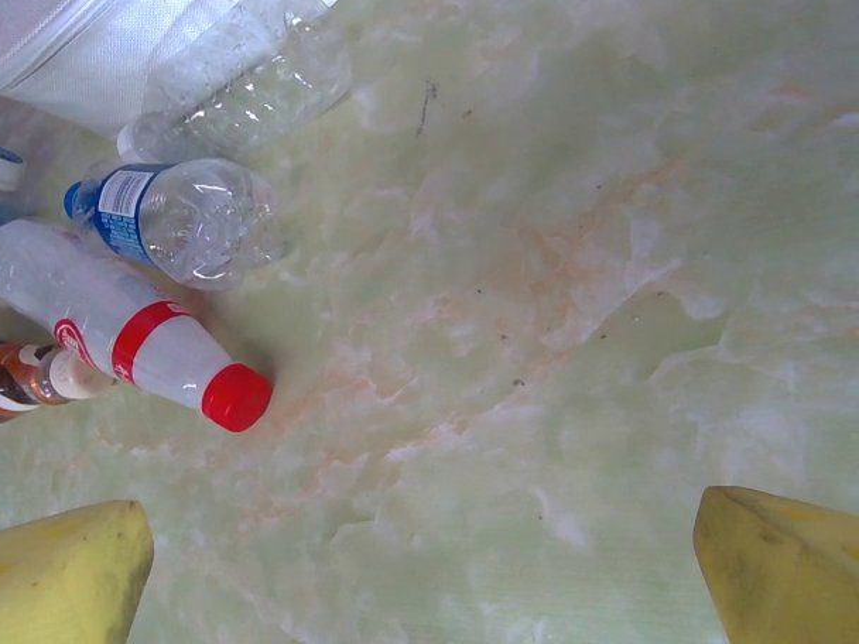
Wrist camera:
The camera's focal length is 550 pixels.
The side-to-side move that centers the gripper on the brown-wrapped bottle is 10 inches to the left.
Ignoring sideways offset, the brown-wrapped bottle is ahead of the fingertips along the gripper's pointing direction by 8 inches.
